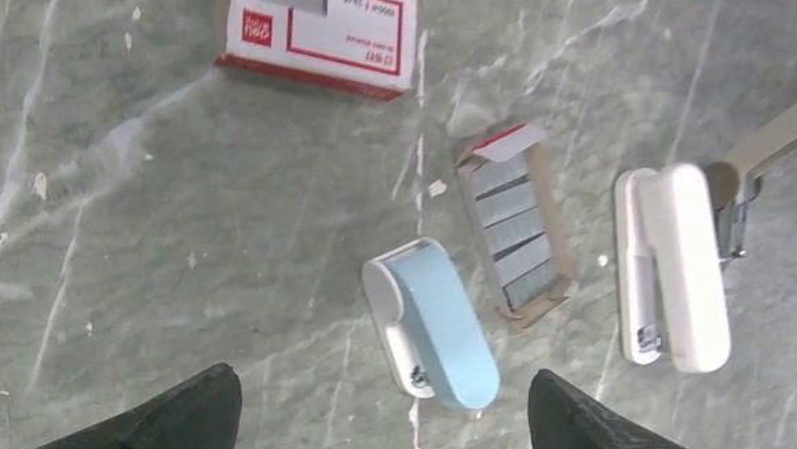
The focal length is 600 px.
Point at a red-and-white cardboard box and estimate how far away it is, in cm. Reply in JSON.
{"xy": [315, 26], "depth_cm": 20.0}
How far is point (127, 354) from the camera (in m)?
0.194
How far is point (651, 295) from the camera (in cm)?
31.7
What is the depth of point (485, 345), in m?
0.225
